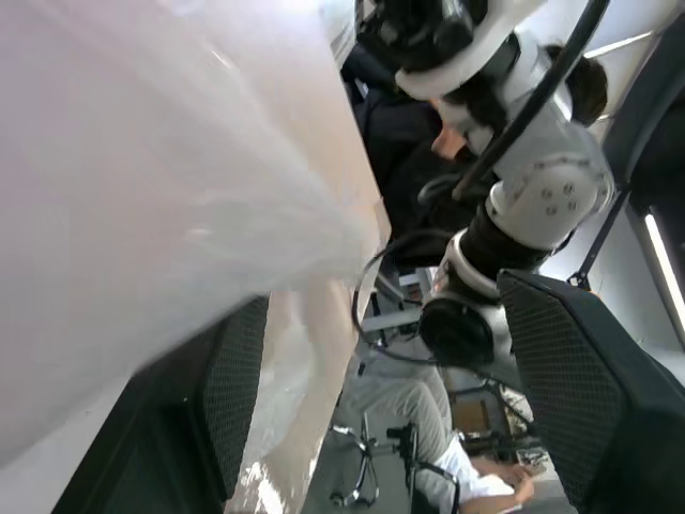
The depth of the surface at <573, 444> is 0.068 meters.
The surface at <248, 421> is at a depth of 0.083 meters.
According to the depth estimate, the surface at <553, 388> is 0.074 meters from the camera.
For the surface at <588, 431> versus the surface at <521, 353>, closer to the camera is the surface at <588, 431>.
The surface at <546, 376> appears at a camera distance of 0.076 meters.
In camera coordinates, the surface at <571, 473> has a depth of 0.068 meters.
